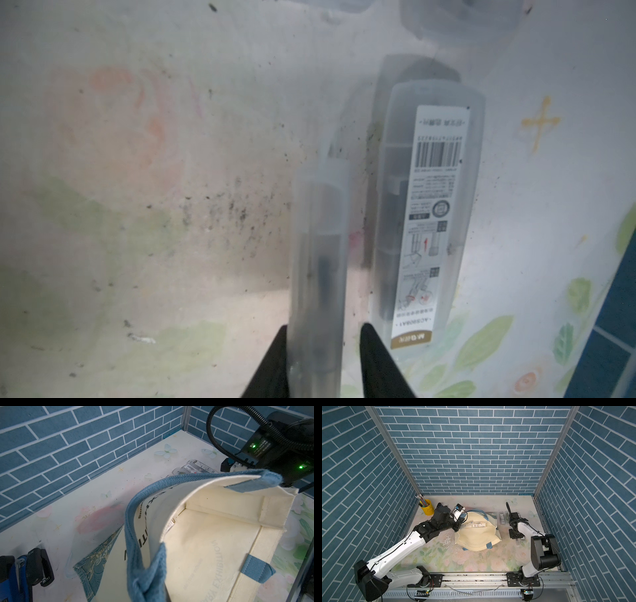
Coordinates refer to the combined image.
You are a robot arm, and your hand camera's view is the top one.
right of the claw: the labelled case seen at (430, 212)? Yes.
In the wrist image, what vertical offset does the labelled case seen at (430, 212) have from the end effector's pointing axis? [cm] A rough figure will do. Offset is 4 centimetres up.
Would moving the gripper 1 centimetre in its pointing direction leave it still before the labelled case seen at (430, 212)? Yes.
